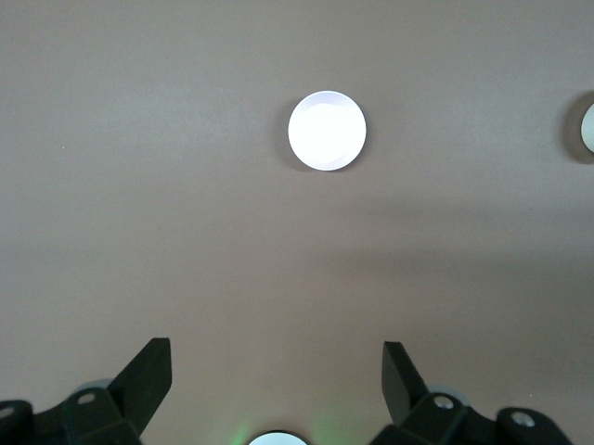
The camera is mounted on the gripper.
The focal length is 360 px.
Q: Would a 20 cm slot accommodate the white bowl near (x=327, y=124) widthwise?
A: Yes.
